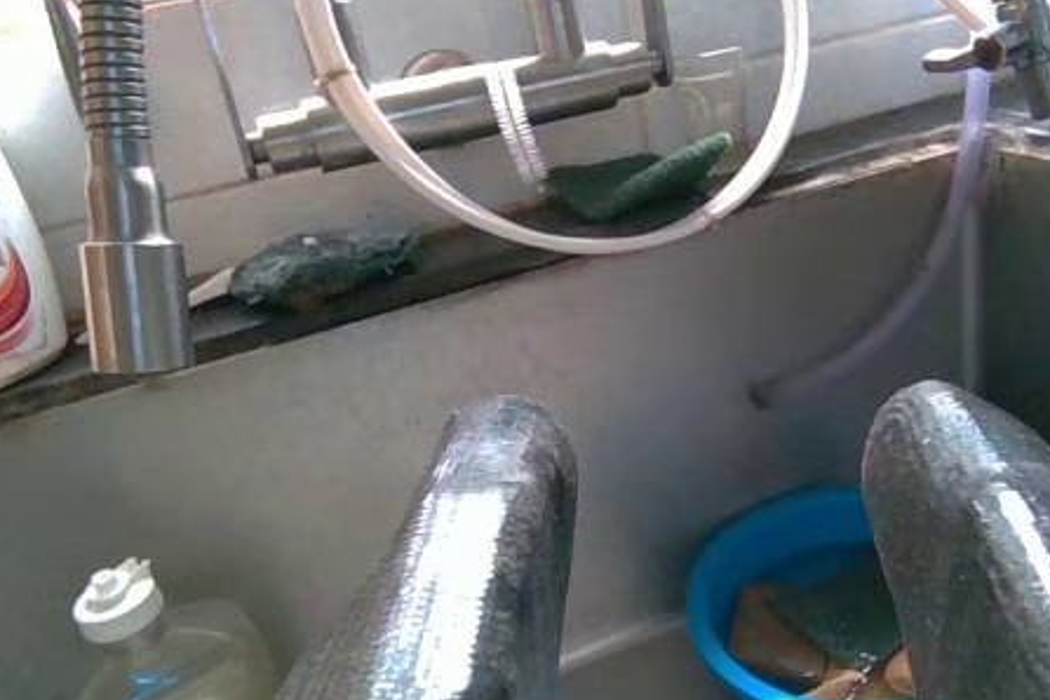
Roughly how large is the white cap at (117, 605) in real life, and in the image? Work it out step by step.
True size ≈ 2.5 cm
Endpoints: (103, 571), (130, 634)
Size in the image = √((130 - 103)² + (634 - 571)²) = 69 px
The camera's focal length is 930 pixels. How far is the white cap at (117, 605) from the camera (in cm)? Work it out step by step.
Depth = focal length × true size / size in the image = 930 × 2.5 / 69 = 33.7 cm
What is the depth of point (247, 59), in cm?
38.2
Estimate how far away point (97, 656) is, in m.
0.335
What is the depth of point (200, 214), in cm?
40.0
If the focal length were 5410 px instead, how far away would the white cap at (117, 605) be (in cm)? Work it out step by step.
Depth = focal length × true size / size in the image = 5410 × 2.5 / 69 = 196.0 cm
